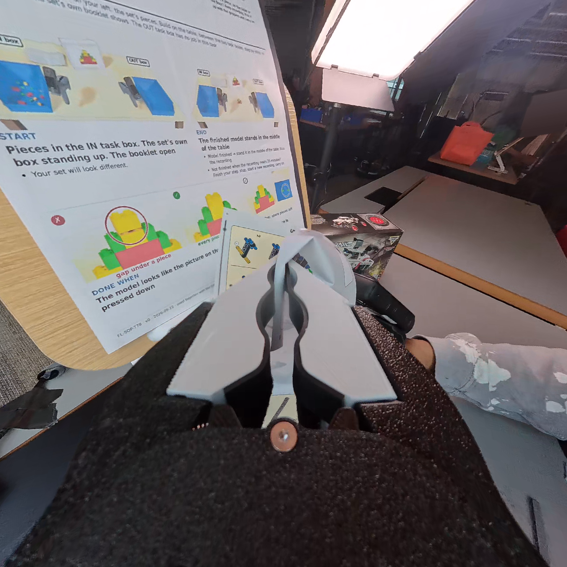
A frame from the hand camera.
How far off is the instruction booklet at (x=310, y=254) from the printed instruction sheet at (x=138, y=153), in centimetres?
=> 16.3
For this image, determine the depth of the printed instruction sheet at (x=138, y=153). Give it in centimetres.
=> 18.9
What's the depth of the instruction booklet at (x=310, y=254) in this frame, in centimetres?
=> 14.7
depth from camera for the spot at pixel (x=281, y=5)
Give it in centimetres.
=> 329.8
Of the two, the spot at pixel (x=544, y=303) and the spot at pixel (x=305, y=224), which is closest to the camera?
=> spot at pixel (x=305, y=224)
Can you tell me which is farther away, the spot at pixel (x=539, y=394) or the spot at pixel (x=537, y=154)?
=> spot at pixel (x=537, y=154)
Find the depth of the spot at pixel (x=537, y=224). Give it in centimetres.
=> 104.8
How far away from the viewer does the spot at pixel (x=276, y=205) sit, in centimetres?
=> 31.6
